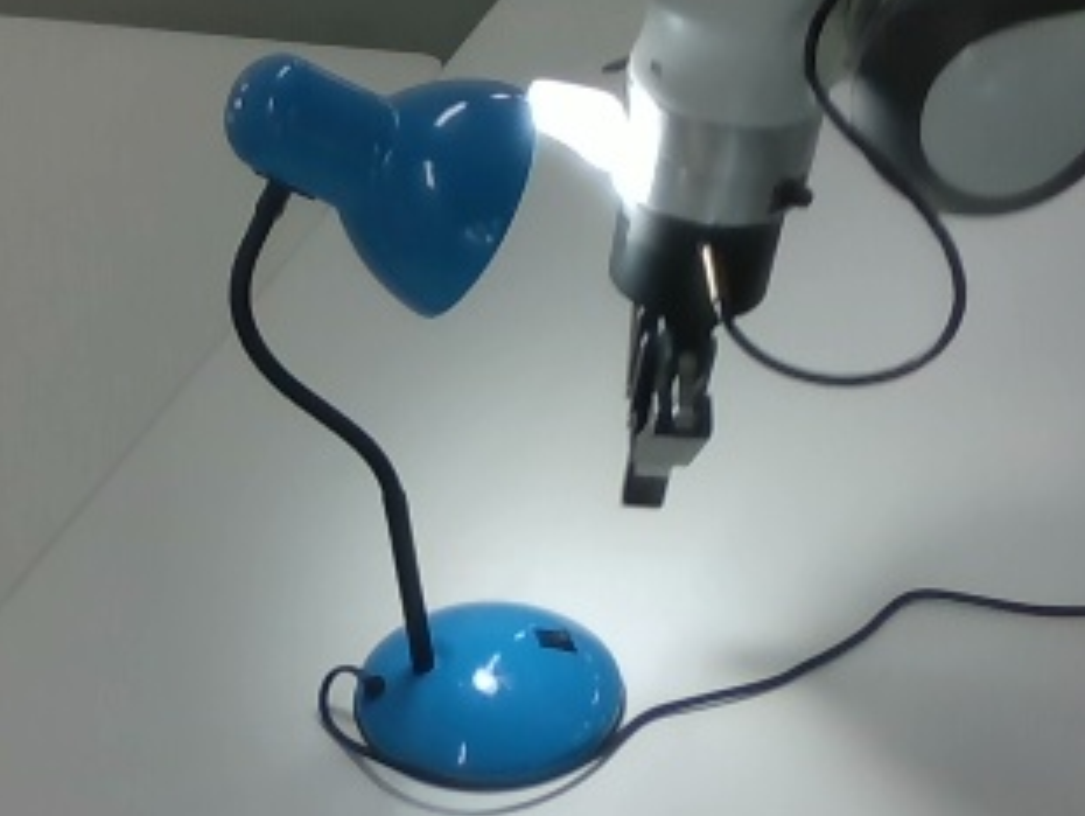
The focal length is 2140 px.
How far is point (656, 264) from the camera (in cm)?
94.7
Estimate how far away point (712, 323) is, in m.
0.960
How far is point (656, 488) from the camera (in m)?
1.047
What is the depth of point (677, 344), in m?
0.965
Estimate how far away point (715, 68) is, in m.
0.880
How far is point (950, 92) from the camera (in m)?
0.787
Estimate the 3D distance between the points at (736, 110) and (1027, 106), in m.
0.138
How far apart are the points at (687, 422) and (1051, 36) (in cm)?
25.3
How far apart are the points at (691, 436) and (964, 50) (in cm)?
24.2
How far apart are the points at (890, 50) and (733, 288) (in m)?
0.171
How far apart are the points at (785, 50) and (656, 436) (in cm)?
18.6
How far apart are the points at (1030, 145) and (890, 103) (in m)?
0.054
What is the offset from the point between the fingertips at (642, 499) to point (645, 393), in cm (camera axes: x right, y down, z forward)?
-0.4, -4.9, -5.3
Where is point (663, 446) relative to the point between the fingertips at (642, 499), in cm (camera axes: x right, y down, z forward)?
0.1, -2.3, -8.0
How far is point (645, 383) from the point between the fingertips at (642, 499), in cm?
8.4
